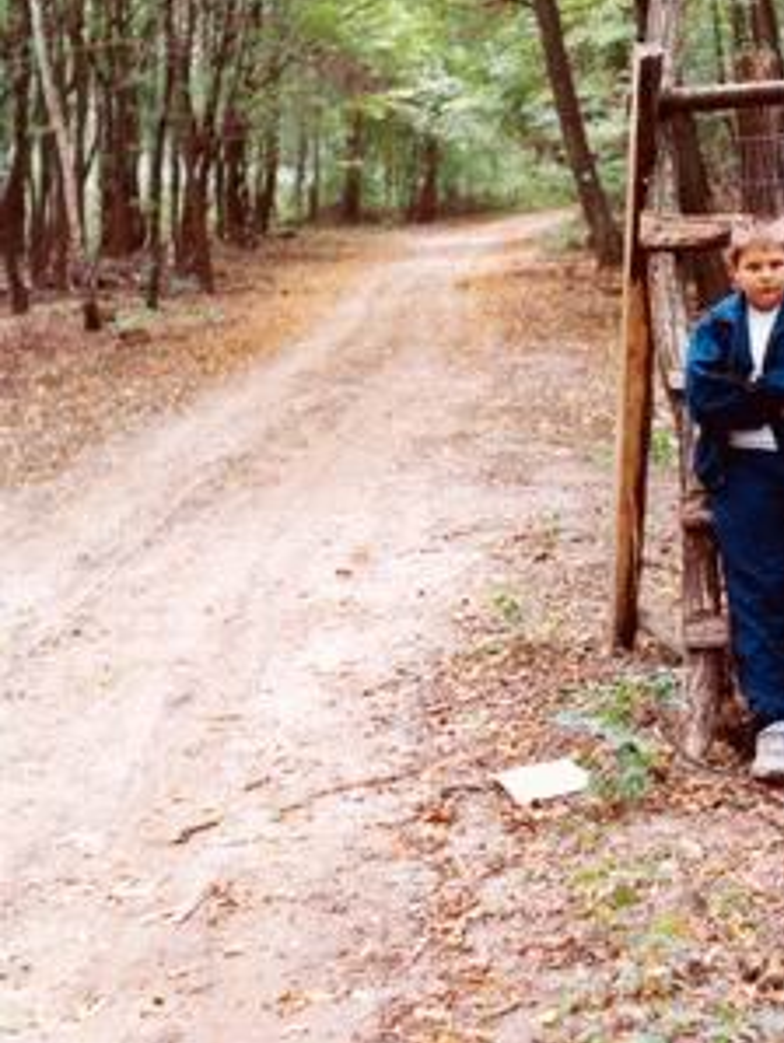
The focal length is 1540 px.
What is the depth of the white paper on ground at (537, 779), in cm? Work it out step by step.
Edge pixels: (503, 791), (589, 772)
Actual span ≈ 31.4 cm
Apparent span = √((589 − 503)² + (791 − 772)²) = 88 px
Distance from the camera = focal length × actual span / apparent span = 1540 × 31.4 / 88 = 549.5 cm
